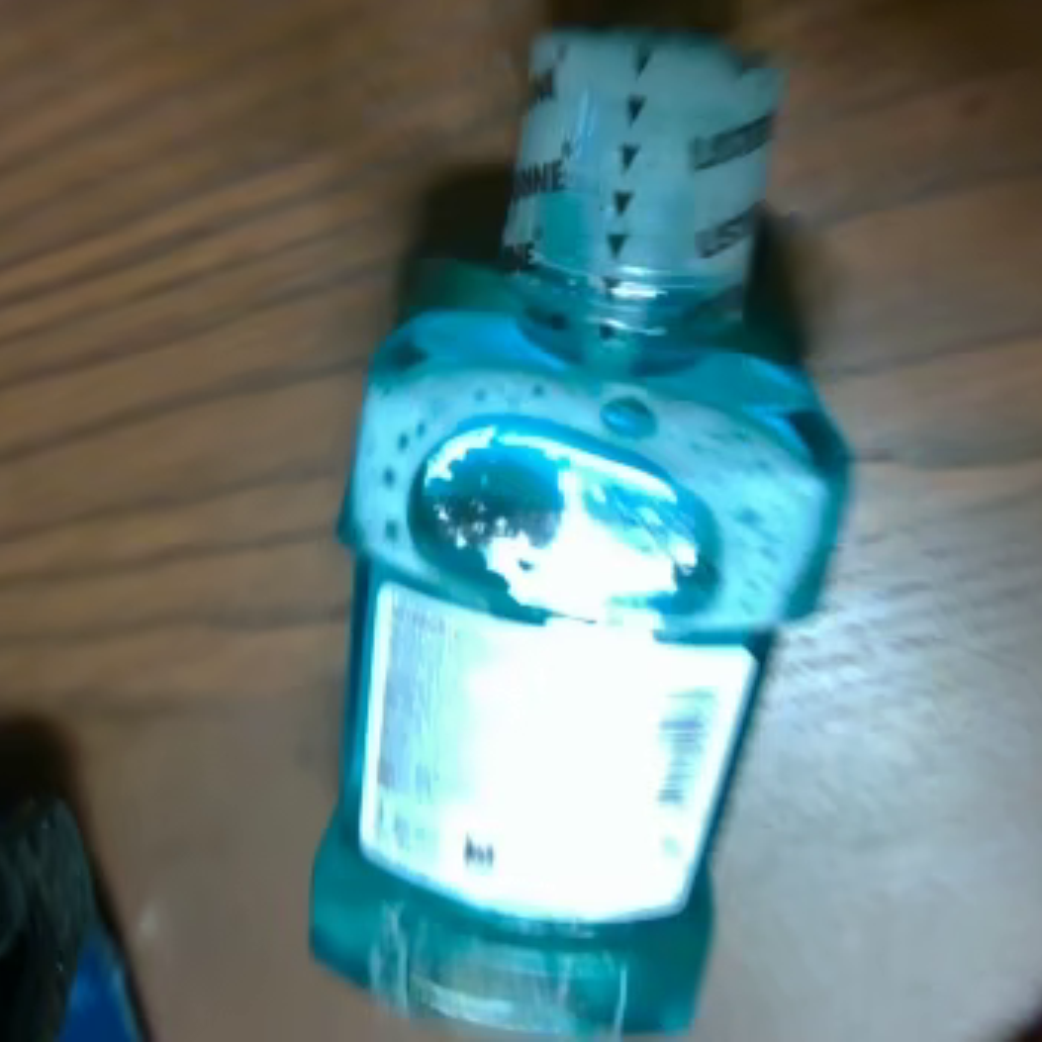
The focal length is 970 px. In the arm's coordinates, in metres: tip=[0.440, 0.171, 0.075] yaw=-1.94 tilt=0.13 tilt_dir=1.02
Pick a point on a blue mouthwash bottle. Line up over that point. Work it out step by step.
Blue mouthwash bottle: at (595, 506)
Going straight down, the gripper lands at: (582, 637)
Error right in the image ≈ 0.002 m
Error up in the image ≈ 0.020 m
Image right, in the arm's axes = (cos(yaw), sin(yaw)) = (cos(-1.94), sin(-1.94)) = (-0.361, -0.933)
Image up, in the arm's axes = (-sin(yaw), cos(yaw)) = (0.933, -0.361)
Move = error right · image right + error up · image up = 0.002 · (-0.361, -0.933) + 0.020 · (0.933, -0.361) = (0.018, -0.009) m
Target = tip + move = (0.440, 0.171) + (0.018, -0.009) = (0.458, 0.162) m
Distance to move = √(0.018² + (-0.009)²) = 0.02012 m
Lined up already (within 0.02 m)? 0.02012 ≥ 0.02, so no
